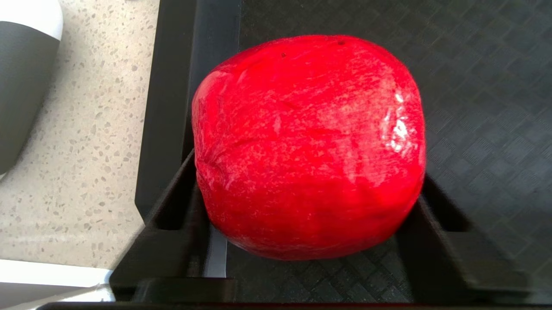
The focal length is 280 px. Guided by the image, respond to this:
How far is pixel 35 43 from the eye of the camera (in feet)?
0.635

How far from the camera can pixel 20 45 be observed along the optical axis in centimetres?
18.8

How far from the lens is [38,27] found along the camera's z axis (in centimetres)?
19.3

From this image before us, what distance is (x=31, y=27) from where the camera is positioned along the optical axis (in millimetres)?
190

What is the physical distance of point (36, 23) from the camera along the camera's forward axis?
19.2 cm

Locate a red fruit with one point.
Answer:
[308, 147]

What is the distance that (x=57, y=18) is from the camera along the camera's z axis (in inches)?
8.04

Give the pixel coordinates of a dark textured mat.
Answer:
[483,86]

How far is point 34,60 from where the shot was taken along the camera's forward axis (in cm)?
19.6
